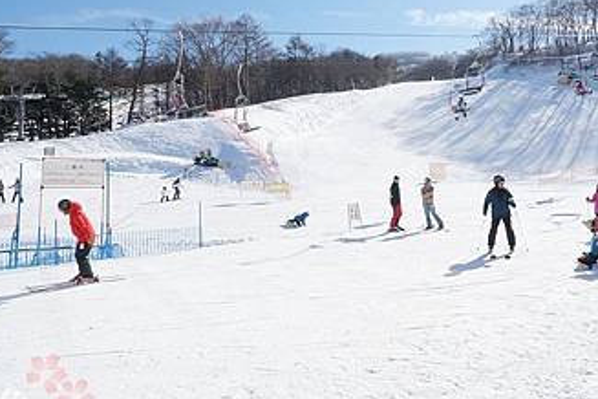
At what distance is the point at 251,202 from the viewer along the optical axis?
31883 mm

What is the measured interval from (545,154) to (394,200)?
3066cm

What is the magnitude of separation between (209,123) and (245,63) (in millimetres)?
21316

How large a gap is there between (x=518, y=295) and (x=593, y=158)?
36085mm

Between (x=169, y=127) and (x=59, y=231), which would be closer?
(x=59, y=231)

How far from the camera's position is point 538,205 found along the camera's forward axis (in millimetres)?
21021

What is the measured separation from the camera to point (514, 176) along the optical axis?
3796 cm

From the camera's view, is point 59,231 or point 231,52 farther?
point 231,52

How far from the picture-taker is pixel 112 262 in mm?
13835

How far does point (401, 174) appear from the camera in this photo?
3981cm

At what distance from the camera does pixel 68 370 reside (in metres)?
5.75

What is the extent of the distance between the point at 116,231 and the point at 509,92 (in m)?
49.3

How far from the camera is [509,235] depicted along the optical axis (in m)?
11.0

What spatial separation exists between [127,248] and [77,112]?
48.5 metres

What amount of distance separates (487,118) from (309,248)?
1727 inches

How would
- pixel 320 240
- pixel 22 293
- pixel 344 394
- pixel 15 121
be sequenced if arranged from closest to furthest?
pixel 344 394 → pixel 22 293 → pixel 320 240 → pixel 15 121

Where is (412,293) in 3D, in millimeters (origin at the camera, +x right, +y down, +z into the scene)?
(1808, 1450, 8350)

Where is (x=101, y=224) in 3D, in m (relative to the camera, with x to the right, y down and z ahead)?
(-9.19, 1.02, 25.33)

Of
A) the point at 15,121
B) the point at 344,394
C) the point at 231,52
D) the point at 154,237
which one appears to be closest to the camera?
the point at 344,394

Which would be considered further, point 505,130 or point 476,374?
point 505,130

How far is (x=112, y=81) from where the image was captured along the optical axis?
77619 millimetres

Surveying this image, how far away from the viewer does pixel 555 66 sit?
6700 cm

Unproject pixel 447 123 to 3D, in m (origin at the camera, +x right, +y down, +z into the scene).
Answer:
(15.75, -8.15, 53.68)
